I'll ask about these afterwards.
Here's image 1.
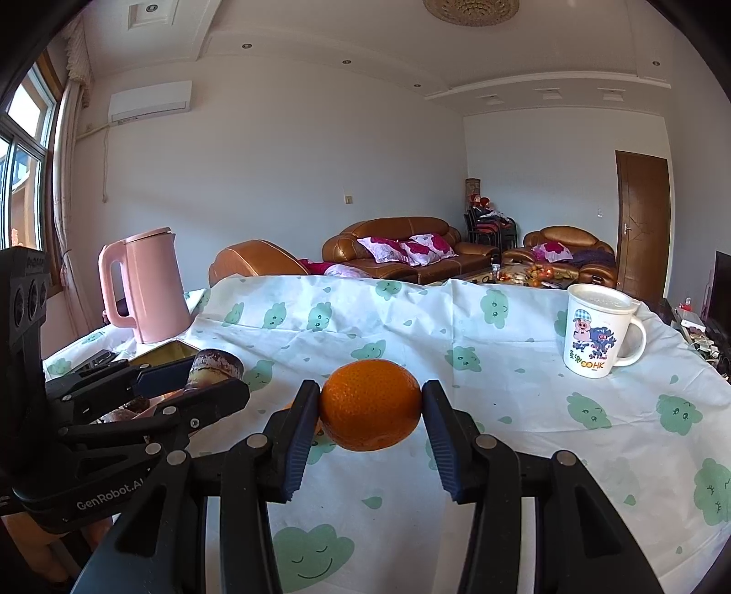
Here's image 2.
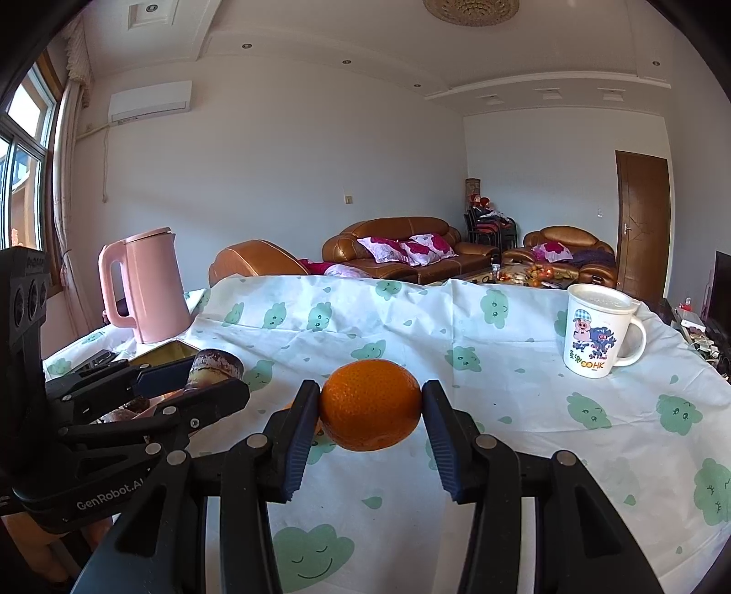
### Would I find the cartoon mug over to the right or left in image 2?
right

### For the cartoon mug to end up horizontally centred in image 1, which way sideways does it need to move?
left

